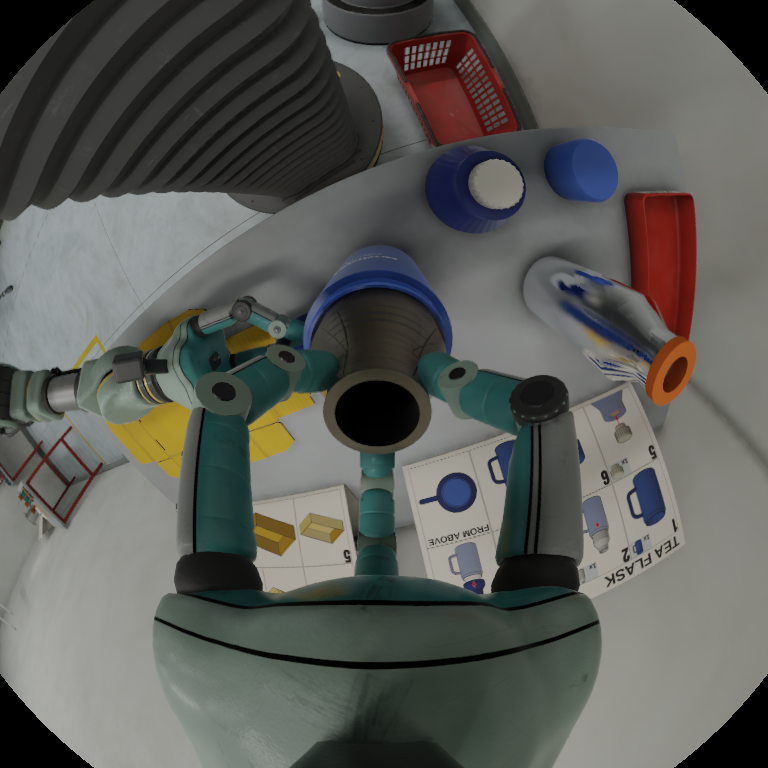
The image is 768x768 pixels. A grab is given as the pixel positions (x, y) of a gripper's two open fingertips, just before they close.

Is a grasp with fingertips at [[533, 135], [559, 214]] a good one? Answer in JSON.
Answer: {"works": false, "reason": "slips"}

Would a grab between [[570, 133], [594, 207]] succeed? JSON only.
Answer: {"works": true}

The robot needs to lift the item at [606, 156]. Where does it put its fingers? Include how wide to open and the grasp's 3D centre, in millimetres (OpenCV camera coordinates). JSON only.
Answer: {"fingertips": [[566, 133], [586, 209]], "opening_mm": 90, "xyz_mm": [207, -227, 201]}

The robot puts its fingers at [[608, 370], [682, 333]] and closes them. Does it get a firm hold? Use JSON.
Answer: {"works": true}

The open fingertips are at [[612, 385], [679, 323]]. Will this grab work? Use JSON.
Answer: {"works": true}

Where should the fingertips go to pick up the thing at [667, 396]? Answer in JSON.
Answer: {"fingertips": [[619, 389], [666, 307]]}

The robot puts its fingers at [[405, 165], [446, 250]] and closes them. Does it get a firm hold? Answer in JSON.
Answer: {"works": false, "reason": "misses"}

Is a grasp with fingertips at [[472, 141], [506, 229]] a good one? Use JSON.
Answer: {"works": true}

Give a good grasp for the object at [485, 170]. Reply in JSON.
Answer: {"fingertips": [[463, 141], [504, 232]]}

